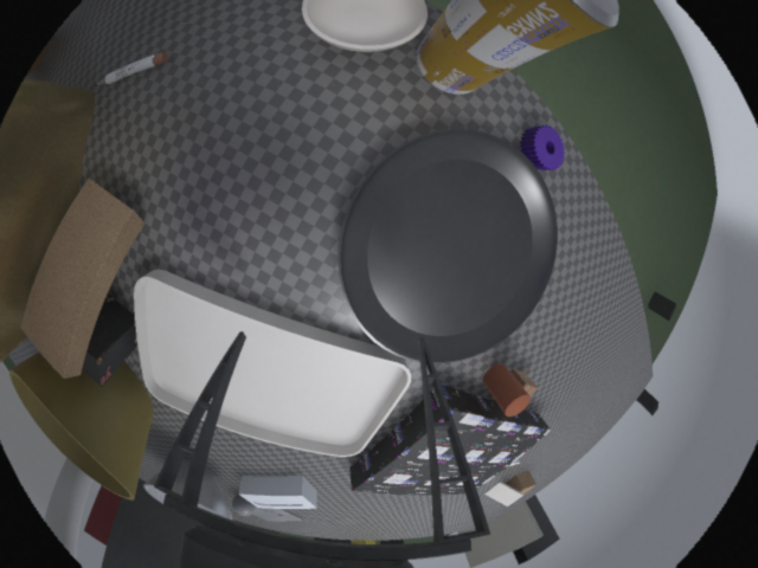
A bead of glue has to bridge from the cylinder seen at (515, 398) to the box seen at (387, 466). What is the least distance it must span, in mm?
approximately 18 millimetres

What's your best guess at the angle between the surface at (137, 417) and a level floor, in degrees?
approximately 79°

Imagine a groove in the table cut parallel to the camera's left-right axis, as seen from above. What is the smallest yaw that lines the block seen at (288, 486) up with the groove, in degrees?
approximately 9°

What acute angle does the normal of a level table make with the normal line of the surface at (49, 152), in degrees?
approximately 90°

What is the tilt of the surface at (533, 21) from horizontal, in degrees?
approximately 90°

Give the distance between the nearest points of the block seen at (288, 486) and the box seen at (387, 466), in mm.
approximately 75 millimetres

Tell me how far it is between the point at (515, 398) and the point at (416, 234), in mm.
approximately 180 millimetres

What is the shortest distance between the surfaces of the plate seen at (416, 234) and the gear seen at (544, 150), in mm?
approximately 6 millimetres

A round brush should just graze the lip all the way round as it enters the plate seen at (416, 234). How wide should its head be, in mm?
approximately 185 millimetres

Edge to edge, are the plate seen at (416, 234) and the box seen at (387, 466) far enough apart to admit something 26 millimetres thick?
yes

